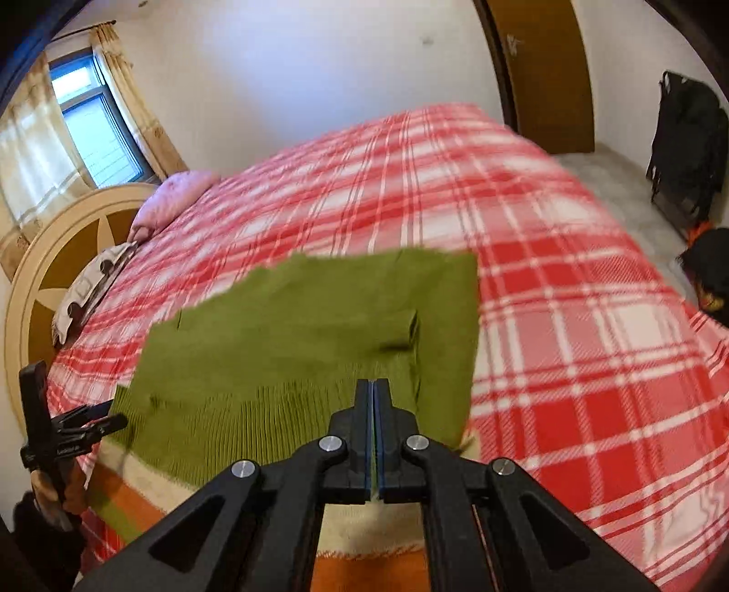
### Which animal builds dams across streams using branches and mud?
The beaver

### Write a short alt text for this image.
A black gripper over a striped knit garment lying on a plaid bedspread in a bedroom.

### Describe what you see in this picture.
A gripper reaches over a bed with a red and white plaid cover, where a green, cream and orange knitted garment is laid out, while a hand at the left holds another black device.

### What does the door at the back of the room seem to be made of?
Brown wood

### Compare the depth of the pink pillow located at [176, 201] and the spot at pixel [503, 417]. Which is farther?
pink pillow located at [176, 201]

